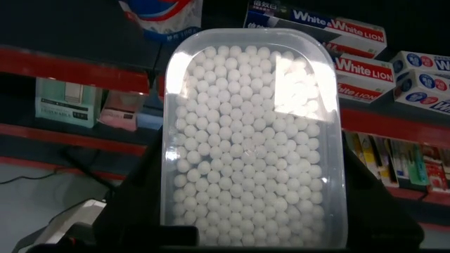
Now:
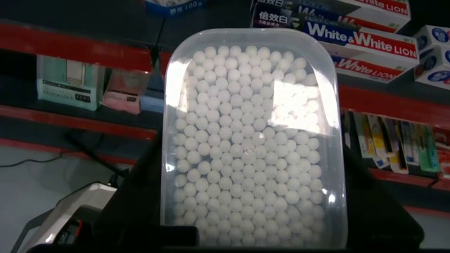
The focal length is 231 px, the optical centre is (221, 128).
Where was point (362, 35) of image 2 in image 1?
[343, 61]
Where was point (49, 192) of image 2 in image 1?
[42, 209]
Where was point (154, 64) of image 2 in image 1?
[151, 85]
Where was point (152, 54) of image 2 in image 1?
[149, 77]
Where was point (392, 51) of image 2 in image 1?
[371, 75]
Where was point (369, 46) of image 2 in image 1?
[350, 70]
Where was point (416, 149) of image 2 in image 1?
[405, 163]
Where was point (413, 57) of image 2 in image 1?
[390, 81]
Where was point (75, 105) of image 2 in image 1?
[72, 123]
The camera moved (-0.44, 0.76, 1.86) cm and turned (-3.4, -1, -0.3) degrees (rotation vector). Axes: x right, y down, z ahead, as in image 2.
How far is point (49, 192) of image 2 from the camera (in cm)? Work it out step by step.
Match in image 1: (42, 209)
Lens distortion: small
Without the rotation = (42, 209) rotated by (3.4, 1, 0.3) degrees = (51, 192)
Disparity in x = 51 - 49 = 2 px, too small to triangulate
Depth by eye ≈ 108.0 cm
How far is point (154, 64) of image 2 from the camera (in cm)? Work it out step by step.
Match in image 1: (151, 85)
Lens distortion: small
Without the rotation = (151, 85) rotated by (3.4, 1, 0.3) degrees = (155, 71)
Disparity in y = 71 - 64 = 7 px, too small to triangulate
Depth by eye ≈ 34.6 cm
